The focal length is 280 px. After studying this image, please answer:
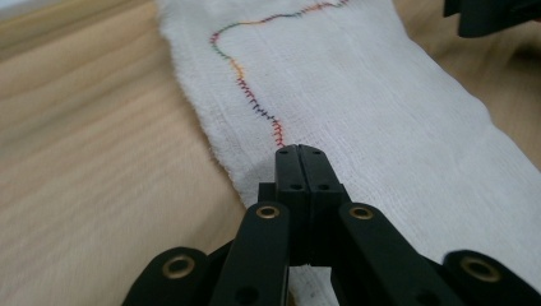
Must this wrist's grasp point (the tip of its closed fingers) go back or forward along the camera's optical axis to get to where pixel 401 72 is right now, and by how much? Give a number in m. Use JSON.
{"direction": "forward", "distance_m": 0.039}

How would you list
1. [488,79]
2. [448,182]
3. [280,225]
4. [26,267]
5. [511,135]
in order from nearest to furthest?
[280,225]
[26,267]
[448,182]
[511,135]
[488,79]

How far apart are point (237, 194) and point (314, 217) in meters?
0.032

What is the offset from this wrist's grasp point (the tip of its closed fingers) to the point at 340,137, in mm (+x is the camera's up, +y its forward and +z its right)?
(14, 1, 19)

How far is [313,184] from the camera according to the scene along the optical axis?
7.7 cm

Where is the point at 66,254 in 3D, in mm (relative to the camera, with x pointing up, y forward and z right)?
(-32, 88, -65)

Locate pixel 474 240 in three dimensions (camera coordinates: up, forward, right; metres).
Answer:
(-0.032, 0.101, 0.075)

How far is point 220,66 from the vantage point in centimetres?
11.9

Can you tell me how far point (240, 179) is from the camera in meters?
0.095

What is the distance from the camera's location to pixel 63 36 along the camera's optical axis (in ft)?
0.427

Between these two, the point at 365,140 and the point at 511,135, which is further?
the point at 511,135

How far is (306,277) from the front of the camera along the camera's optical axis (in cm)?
8.5

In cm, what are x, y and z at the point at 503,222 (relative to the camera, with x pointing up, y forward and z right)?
(-2.7, 10.6, 9.0)

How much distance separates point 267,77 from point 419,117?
0.076 meters

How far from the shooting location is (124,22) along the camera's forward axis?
143 millimetres

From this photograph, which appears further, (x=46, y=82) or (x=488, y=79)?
(x=488, y=79)

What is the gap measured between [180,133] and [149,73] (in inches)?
1.44

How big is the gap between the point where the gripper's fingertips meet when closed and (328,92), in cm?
4.3

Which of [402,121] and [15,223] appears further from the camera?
[402,121]

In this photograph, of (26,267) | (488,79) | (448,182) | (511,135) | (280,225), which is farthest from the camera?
(488,79)

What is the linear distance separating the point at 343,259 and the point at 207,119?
0.069m

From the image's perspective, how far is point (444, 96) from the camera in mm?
147

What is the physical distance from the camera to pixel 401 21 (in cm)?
18.5

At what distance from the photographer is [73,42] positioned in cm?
13.0

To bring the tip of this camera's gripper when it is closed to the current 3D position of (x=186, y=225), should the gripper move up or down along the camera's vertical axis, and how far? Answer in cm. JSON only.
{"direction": "down", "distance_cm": 1.8}

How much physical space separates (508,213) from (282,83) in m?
0.106
